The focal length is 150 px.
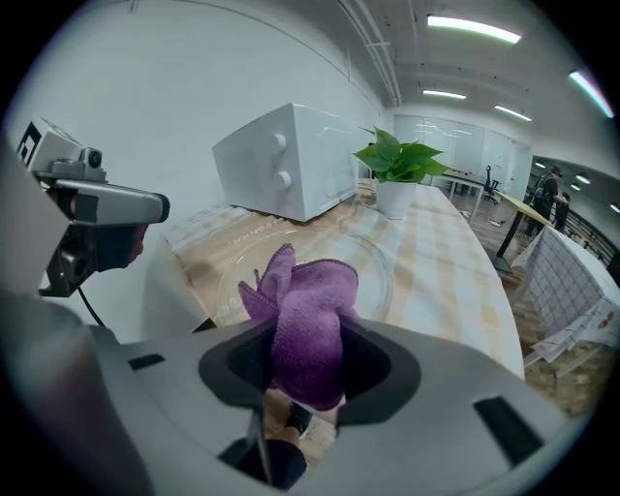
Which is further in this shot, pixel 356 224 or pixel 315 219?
pixel 315 219

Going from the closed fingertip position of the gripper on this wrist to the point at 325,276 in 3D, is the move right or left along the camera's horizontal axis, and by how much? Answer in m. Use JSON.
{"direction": "right", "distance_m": 0.019}

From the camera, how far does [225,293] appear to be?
7.49 inches

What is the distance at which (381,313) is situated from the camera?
145mm

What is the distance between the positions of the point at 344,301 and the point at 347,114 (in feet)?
8.640

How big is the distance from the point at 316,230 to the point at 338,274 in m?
0.217

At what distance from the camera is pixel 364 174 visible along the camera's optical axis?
3.101 meters

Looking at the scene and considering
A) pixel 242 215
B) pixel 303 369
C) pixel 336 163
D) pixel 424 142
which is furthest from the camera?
pixel 424 142

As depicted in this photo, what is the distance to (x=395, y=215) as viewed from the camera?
12.98 inches

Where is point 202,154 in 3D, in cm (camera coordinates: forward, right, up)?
(60.2, -57.0, 48.6)

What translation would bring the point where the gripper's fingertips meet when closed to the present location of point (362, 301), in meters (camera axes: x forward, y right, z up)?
(0.055, 0.070, -0.014)

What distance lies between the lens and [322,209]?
35.8 cm

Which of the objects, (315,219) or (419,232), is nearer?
(419,232)

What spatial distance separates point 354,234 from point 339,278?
20.0 centimetres

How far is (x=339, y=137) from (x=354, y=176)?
0.152 metres

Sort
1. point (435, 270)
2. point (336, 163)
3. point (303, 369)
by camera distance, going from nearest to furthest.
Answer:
point (303, 369) < point (435, 270) < point (336, 163)

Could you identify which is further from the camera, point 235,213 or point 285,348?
point 235,213

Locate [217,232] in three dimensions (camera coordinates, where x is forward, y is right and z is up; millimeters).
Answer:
(375, -262, 38)

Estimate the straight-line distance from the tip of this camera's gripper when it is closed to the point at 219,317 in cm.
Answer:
12.6

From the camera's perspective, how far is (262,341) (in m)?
0.069

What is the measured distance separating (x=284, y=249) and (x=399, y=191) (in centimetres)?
29.6

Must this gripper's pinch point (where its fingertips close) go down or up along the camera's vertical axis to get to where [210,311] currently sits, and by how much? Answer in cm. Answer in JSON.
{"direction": "down", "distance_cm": 3.7}

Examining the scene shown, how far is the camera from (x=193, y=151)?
1.825ft

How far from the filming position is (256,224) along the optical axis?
37.8 centimetres

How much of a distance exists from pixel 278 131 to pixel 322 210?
0.669 ft

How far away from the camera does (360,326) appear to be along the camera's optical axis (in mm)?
75

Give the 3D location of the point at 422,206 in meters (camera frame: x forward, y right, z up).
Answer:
(0.394, 0.365, 0.124)
